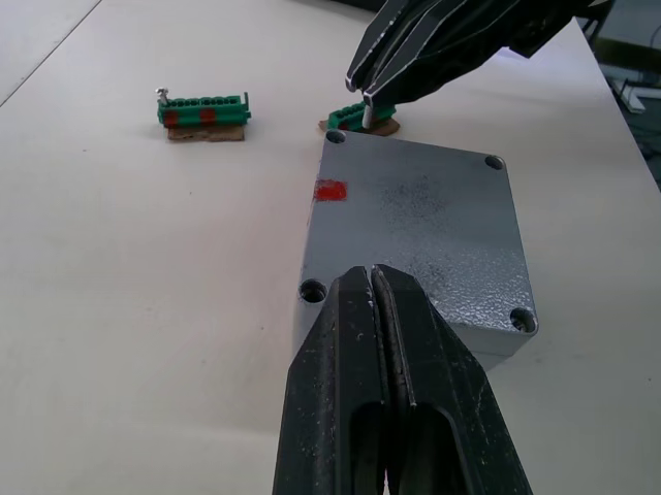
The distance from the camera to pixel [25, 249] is 16.4 cm.
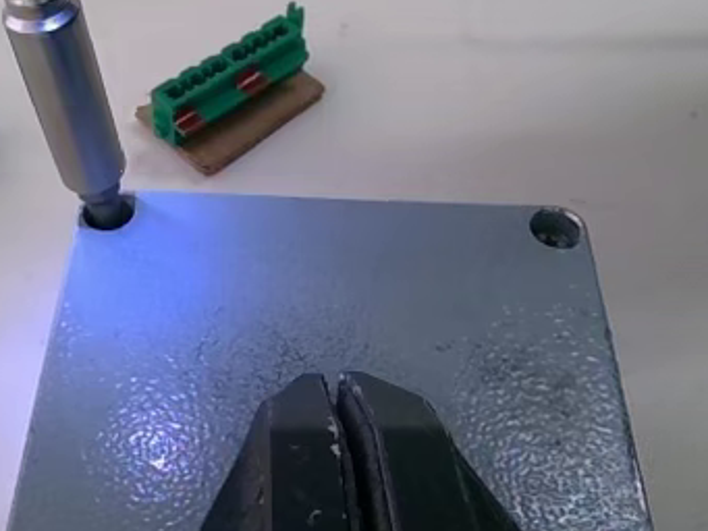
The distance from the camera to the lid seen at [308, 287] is 11.8 cm.
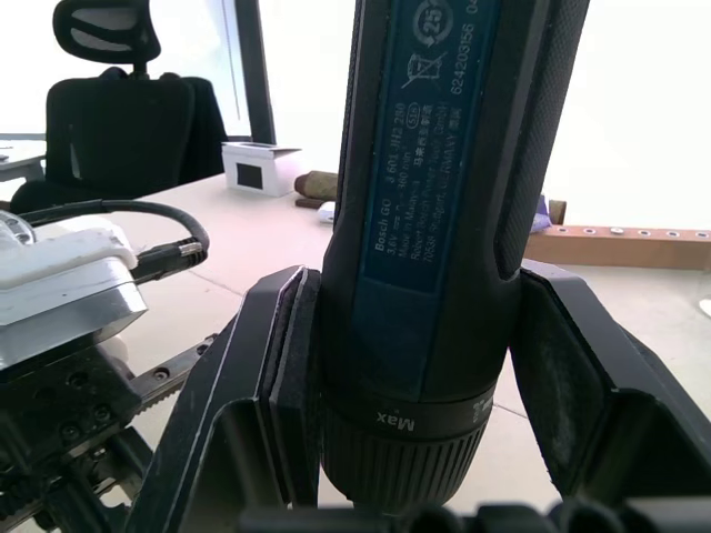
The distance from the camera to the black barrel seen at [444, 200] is 6.6 cm.
